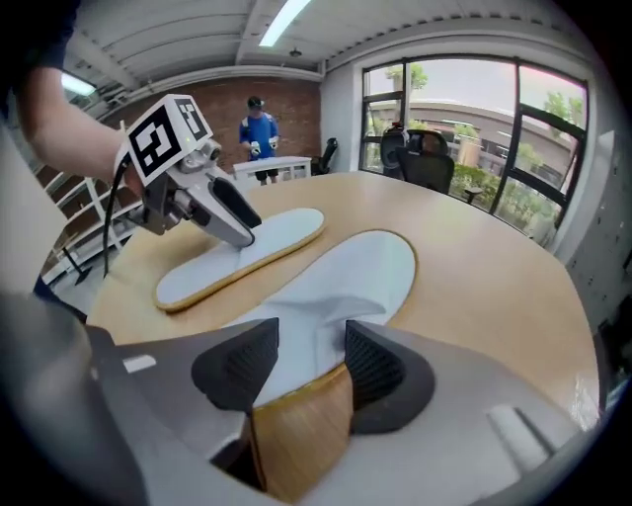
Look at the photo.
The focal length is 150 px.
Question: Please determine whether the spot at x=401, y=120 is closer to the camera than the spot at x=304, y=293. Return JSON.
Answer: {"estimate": false}

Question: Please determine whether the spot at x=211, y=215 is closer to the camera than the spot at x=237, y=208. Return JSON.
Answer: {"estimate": true}

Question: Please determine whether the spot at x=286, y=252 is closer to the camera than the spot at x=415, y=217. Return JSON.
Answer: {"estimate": true}

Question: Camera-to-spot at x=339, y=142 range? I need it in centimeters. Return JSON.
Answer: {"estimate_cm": 281.1}

